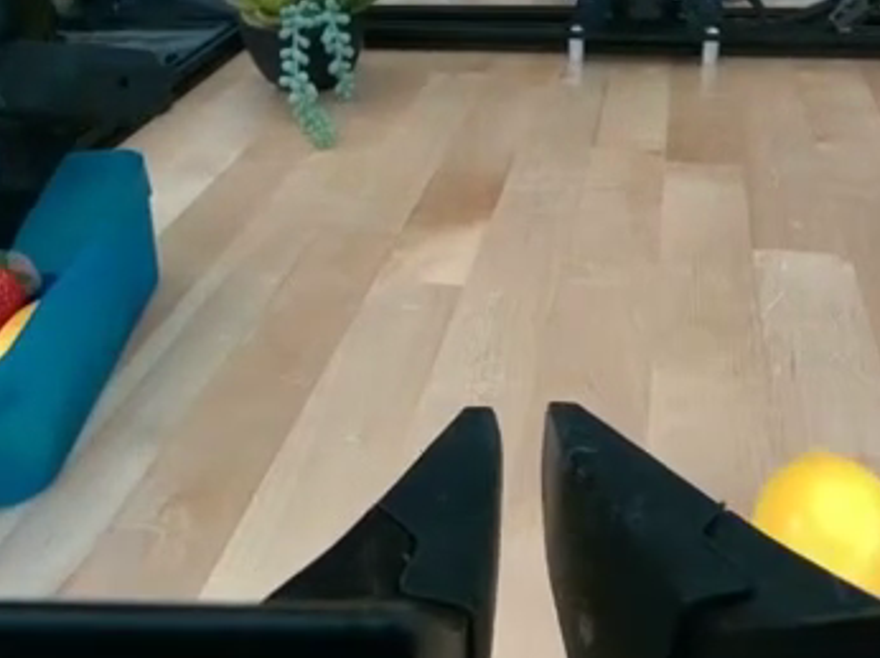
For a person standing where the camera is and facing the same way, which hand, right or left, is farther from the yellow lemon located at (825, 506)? Left
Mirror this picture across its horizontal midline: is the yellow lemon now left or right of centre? Right
